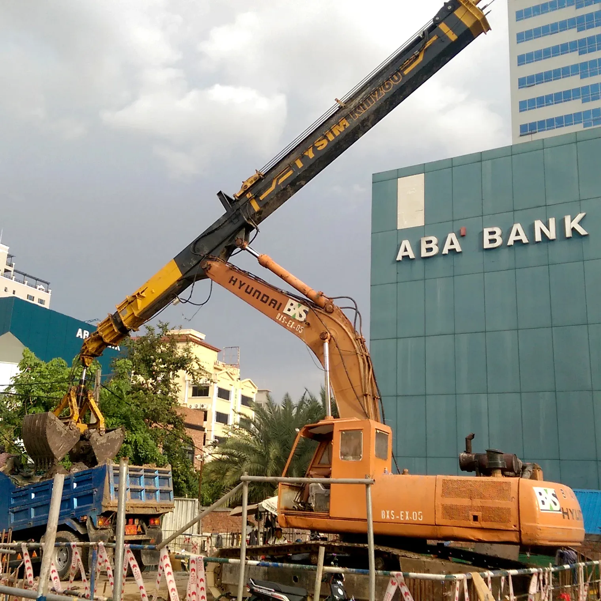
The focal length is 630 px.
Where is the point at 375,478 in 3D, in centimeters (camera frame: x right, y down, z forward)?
(131, 311, 1107)

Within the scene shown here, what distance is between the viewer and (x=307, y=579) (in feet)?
36.0

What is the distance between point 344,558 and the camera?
37.6 feet

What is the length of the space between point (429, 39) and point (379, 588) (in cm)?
1202

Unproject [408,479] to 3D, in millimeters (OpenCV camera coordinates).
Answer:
(1847, 3061, 10852)

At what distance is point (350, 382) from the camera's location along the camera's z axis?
1354 cm

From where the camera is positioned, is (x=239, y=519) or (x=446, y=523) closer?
(x=446, y=523)

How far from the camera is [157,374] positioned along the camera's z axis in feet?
109

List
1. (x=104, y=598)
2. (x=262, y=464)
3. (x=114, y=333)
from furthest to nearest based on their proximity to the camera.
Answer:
1. (x=262, y=464)
2. (x=114, y=333)
3. (x=104, y=598)

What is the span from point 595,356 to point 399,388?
780cm

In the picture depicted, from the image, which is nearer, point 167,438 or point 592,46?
point 167,438

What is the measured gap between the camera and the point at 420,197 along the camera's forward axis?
92.6 feet

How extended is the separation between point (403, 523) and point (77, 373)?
1998cm

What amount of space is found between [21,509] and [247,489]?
11267 mm

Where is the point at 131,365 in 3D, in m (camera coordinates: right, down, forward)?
(-8.48, 3.24, 31.75)

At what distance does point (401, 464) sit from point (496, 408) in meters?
4.62

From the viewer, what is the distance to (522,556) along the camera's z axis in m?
16.0

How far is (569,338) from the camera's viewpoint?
78.8 feet

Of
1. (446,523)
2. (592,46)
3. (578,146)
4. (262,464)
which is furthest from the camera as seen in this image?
(592,46)

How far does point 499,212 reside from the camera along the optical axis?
26297mm

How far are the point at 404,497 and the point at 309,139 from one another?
9.10 metres

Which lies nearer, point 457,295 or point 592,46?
point 457,295

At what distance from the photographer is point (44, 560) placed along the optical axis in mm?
6133
